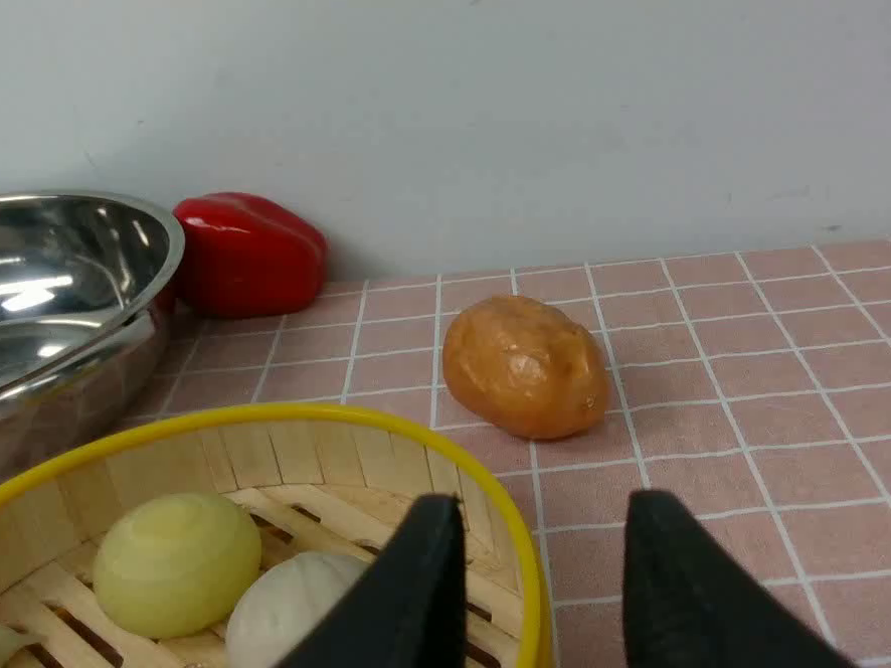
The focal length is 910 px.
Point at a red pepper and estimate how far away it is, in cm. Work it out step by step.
Pixel: (252, 272)
Endpoints: (249, 194), (254, 316)
Apparent size = √((254 - 249)² + (316 - 194)²) = 122 px
True size ≈ 7.5 cm
Distance from the camera = focal length · true size / apparent size = 910 · 7.5 / 122 = 55.9 cm
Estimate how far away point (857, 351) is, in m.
0.476
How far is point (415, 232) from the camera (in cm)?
59.9
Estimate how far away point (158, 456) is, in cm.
38.0
